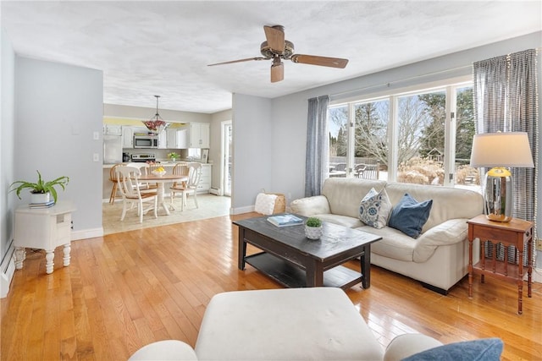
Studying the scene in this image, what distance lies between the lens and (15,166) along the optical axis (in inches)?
130

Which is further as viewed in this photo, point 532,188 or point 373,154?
point 373,154

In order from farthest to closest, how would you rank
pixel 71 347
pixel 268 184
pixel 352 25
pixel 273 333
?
pixel 268 184 > pixel 352 25 > pixel 71 347 > pixel 273 333

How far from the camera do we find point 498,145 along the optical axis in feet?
7.30

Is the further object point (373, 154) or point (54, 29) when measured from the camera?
point (373, 154)

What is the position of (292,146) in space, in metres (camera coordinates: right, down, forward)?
(0.43, -0.67, 5.41)

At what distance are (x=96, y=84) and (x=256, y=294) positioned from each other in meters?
3.83

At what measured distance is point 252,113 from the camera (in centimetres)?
562

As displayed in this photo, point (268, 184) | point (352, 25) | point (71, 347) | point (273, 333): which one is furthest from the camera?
point (268, 184)

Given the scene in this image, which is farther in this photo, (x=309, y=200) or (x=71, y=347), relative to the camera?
(x=309, y=200)

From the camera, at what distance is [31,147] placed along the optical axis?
3434mm

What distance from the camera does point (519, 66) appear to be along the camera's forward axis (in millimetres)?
2623

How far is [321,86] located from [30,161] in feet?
14.2

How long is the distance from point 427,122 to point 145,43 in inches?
137

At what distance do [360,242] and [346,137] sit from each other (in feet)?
8.21

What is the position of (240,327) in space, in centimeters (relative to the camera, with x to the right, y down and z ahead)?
(-14, 66, 122)

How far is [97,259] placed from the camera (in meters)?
3.14

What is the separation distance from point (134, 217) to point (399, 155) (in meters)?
4.61

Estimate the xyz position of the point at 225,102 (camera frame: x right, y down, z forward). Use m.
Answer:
(-1.06, -1.82, 6.43)

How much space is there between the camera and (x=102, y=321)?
1995mm

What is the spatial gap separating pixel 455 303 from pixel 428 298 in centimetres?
19

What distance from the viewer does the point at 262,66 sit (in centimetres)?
373

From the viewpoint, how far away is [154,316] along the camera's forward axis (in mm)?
2068
